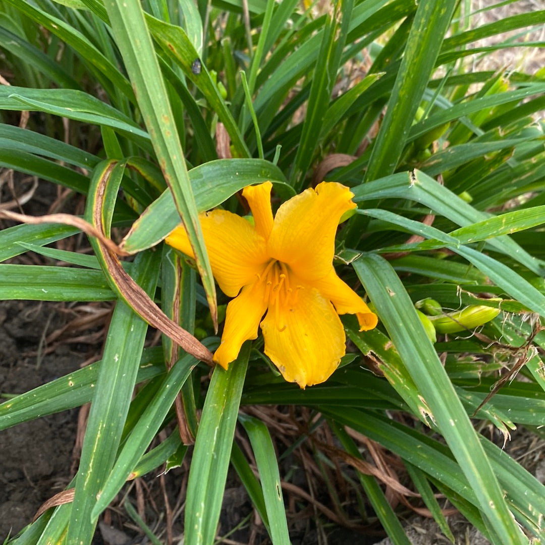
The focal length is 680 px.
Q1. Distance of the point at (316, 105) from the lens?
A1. roughly 33.4 centimeters

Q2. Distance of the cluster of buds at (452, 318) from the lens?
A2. roughly 29.7 centimeters

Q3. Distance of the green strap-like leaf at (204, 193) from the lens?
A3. roughly 27.1 centimeters

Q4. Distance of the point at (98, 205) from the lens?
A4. roughly 27.3 centimeters

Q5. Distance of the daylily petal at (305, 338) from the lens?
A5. roughly 29.9 centimeters

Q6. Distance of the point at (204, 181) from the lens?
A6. roughly 27.3 centimeters

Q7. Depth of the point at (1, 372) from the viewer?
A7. roughly 40.2 centimeters

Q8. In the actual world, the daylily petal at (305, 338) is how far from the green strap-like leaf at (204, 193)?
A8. roughly 7.8 centimeters

